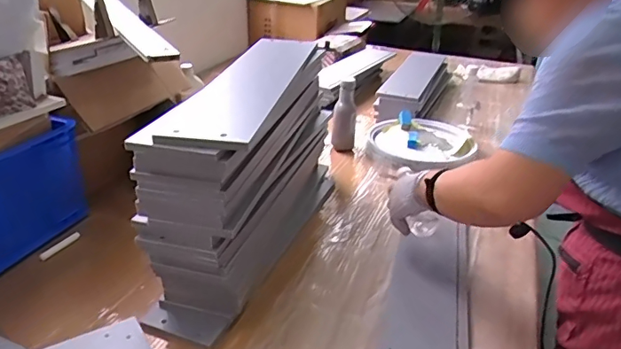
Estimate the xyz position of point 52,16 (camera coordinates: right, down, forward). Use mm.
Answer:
(-666, -409, 1306)

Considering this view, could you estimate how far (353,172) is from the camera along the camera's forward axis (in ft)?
4.67

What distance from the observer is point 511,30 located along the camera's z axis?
1.27 m

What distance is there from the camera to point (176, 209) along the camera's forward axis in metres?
0.71

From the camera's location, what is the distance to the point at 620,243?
0.72 metres

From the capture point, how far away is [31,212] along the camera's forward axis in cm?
96.0

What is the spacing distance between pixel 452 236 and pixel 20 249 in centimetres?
83.7

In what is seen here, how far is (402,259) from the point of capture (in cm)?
96.3

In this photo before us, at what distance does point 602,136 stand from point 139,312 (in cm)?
74.2

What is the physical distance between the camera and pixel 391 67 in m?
2.40

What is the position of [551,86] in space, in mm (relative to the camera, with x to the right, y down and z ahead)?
(323, -119, 679)

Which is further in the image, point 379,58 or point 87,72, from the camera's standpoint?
point 379,58

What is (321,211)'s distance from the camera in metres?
1.25

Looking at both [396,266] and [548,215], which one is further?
[548,215]

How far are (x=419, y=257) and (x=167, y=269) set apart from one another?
0.48 meters

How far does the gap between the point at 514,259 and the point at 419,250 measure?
0.20 metres

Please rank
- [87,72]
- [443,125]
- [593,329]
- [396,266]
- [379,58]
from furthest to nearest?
[379,58] > [443,125] > [87,72] > [396,266] > [593,329]

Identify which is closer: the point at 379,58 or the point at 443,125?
the point at 443,125

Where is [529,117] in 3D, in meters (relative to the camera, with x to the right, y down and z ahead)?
(0.298, -0.078, 0.689)

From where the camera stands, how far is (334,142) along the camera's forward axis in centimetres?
147.5

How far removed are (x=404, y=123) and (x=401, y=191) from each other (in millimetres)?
704

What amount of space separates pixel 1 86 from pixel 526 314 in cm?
96.9

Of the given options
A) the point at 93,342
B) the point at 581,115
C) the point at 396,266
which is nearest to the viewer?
the point at 93,342
